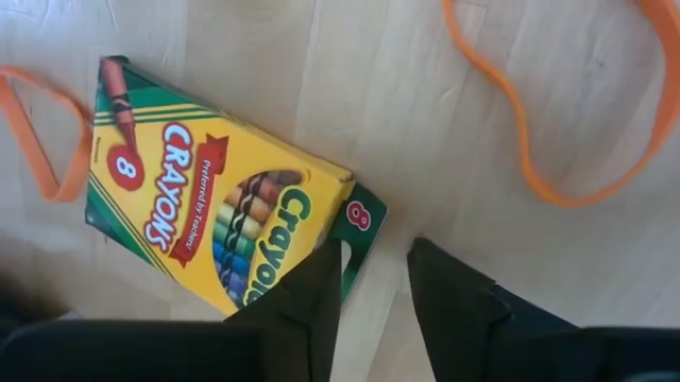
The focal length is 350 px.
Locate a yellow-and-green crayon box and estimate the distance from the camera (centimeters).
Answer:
(213,212), 10.7 centimeters

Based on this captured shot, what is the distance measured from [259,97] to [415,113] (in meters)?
0.048

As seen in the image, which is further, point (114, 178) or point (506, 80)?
point (114, 178)

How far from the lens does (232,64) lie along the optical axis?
0.106 metres

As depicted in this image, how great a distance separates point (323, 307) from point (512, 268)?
5.3cm

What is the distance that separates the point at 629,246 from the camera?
0.258ft

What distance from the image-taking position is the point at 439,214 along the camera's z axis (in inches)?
3.69

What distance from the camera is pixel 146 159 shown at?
0.370 ft

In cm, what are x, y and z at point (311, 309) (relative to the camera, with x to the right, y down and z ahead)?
(-0.6, 2.1, 6.2)

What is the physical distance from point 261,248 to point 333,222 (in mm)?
23

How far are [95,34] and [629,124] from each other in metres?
0.166

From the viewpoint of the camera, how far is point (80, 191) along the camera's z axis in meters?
0.152

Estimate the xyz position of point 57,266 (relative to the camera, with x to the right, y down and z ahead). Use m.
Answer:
(-0.147, 0.037, 0.175)

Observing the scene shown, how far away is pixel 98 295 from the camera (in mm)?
168

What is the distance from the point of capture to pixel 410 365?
11.0 centimetres

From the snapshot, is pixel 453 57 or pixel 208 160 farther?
pixel 208 160

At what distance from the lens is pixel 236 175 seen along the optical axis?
0.101 meters

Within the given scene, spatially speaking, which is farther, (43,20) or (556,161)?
(43,20)
